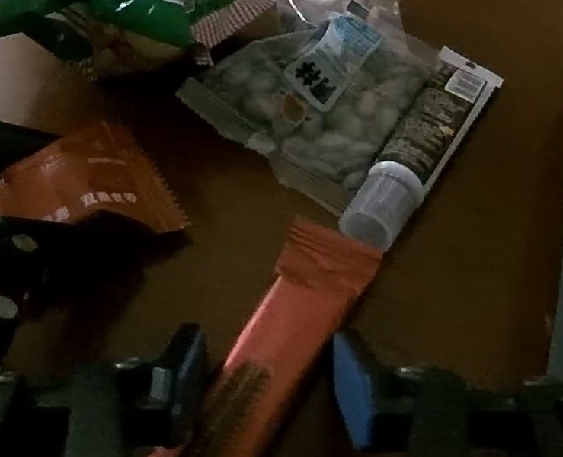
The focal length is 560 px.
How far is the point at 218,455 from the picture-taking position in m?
0.15

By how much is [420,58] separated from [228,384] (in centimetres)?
16.0

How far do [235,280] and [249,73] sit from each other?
79 mm

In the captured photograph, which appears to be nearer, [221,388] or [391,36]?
[221,388]

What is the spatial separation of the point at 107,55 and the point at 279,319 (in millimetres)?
135

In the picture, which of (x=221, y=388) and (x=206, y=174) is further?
(x=206, y=174)

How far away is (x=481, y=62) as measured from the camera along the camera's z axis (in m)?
0.27

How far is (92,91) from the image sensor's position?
0.24m

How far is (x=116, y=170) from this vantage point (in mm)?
192

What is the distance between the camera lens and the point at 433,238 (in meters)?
0.20

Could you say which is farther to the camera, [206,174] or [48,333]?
[206,174]

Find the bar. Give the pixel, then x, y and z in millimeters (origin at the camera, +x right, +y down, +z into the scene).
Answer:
(290, 331), at (3, 30, 164)

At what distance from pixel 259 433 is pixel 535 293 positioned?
10.9cm

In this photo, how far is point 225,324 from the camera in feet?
0.59

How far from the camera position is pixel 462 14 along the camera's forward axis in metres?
0.29

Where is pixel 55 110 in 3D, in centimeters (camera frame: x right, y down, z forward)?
(-10.0, -5.2, 23.3)

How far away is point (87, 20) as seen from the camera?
0.691 feet

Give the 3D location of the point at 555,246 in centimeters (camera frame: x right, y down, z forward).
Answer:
(10.5, 0.8, 20.0)
